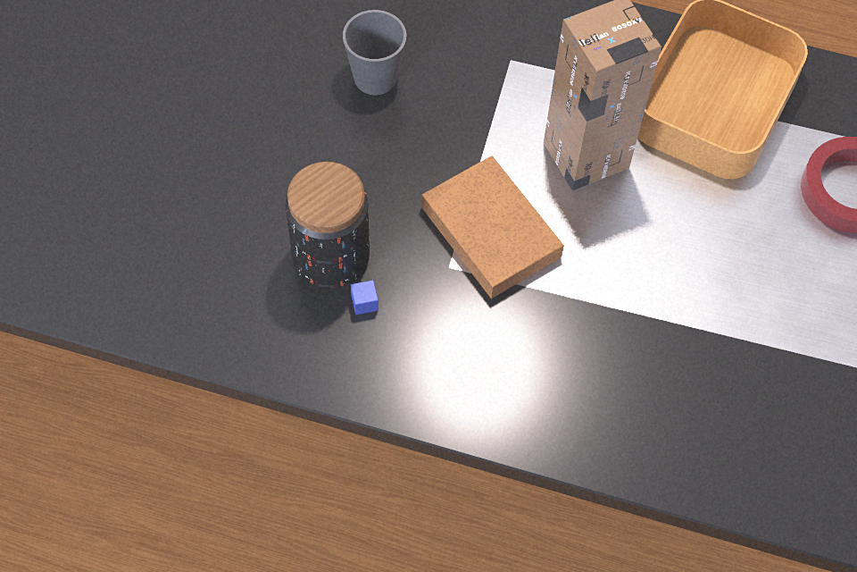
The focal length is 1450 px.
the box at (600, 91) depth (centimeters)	141
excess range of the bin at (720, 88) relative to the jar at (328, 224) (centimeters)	23
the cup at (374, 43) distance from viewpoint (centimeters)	162
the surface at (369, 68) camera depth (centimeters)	156
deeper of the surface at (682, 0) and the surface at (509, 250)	surface at (682, 0)
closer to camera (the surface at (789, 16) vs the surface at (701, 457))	surface at (701, 457)
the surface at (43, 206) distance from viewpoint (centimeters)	155
